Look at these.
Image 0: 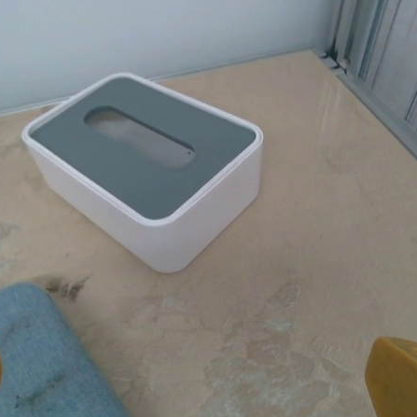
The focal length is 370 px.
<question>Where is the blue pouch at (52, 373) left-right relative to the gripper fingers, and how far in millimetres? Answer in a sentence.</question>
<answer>I'd say 72 mm to the left.</answer>
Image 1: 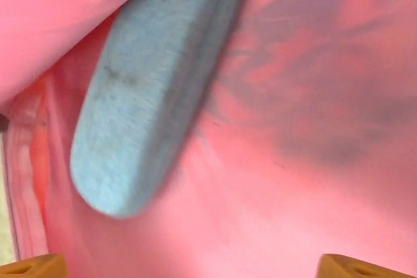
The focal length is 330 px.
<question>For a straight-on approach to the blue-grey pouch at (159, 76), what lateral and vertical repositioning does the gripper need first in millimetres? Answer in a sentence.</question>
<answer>Correction is 16 mm to the left and 32 mm up.</answer>
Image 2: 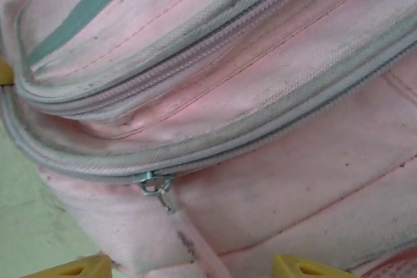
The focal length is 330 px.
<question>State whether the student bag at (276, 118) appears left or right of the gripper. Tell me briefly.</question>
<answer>Right.</answer>
